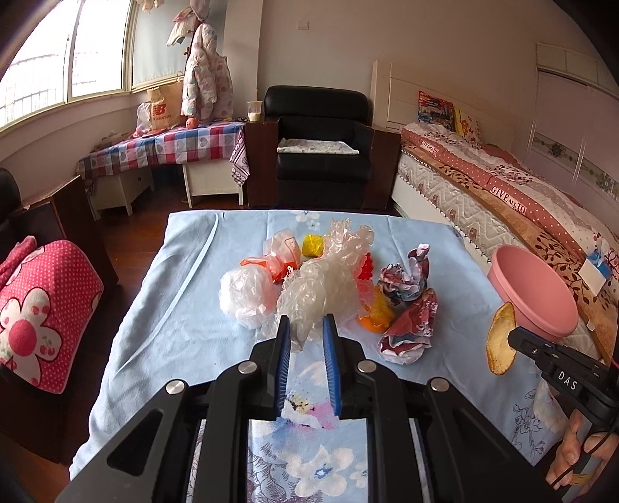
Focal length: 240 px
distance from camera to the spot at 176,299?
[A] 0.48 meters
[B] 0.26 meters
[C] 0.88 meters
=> B
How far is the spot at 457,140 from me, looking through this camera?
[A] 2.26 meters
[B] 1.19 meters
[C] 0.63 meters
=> B
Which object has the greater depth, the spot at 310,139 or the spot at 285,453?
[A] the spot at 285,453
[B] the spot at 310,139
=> B
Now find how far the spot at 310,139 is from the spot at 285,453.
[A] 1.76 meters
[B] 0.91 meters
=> A
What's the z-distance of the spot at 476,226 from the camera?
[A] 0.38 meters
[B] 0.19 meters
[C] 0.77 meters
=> C
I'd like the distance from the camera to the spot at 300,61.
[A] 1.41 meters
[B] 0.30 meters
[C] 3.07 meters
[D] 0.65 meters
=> A
